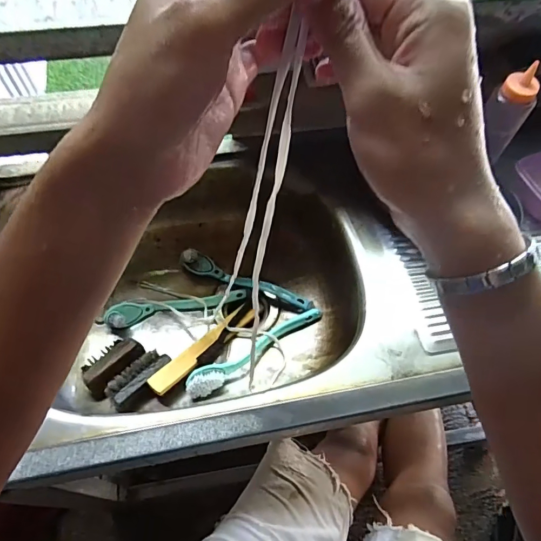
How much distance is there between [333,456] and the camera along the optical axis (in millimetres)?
698

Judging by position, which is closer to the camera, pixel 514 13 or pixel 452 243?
pixel 452 243

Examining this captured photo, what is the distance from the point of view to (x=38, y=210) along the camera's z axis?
0.720 ft

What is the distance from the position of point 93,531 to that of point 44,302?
3.165 ft

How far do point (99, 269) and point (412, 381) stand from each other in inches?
15.61

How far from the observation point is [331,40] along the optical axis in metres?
0.211

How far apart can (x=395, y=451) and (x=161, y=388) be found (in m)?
0.428

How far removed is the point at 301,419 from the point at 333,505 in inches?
7.48

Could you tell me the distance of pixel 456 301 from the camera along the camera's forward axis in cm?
25.2

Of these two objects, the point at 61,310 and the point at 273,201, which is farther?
the point at 273,201

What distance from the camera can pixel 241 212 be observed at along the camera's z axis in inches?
30.36

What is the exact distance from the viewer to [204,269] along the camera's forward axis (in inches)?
29.26

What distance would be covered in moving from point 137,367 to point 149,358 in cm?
2.2

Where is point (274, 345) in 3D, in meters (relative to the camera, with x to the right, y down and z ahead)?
(0.005, 0.125, 0.684)

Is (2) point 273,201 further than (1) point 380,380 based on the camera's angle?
Yes

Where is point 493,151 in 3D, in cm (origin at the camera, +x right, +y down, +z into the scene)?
(31.9, -16.4, 65.7)

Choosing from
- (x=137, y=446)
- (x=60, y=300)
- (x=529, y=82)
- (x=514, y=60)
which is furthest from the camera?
(x=514, y=60)

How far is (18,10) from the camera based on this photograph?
1.626 ft

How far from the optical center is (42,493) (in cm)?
94.6

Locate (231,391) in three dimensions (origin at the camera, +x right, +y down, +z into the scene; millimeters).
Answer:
(-60, 187, 641)

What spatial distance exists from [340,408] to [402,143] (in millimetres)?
367

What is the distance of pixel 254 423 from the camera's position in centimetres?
47.7

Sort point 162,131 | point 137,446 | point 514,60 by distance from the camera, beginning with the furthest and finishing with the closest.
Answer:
point 514,60, point 137,446, point 162,131
